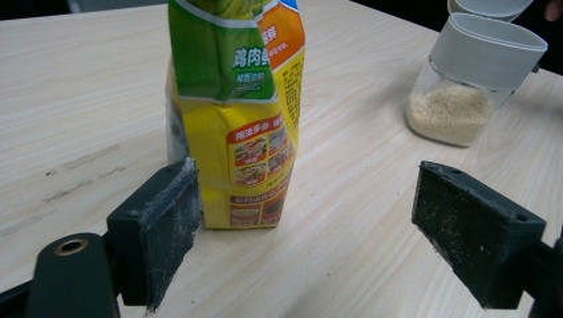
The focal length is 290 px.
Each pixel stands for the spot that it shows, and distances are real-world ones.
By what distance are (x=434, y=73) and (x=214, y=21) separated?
9.85 inches

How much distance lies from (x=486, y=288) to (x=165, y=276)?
0.262ft

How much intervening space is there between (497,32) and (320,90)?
17.9 cm

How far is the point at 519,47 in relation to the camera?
221 mm

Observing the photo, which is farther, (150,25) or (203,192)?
(150,25)

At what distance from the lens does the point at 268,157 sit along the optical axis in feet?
0.453

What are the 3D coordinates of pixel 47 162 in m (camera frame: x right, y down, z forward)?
(-0.172, 0.002, 0.209)

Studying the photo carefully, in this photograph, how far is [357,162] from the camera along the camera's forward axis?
255mm

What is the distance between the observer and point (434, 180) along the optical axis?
8.7cm

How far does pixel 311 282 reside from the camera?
0.558 ft

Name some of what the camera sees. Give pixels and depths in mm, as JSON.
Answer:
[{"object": "pouch", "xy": [246, 113], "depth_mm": 114}]

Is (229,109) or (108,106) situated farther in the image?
(108,106)

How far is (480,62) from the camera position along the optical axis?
0.234m

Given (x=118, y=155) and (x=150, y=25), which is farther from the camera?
(x=150, y=25)

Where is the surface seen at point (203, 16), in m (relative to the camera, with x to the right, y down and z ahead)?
(-0.023, -0.042, 0.084)

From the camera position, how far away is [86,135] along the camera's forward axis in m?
0.235

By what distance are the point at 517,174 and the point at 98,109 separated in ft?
1.303

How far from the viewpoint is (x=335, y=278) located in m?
0.174
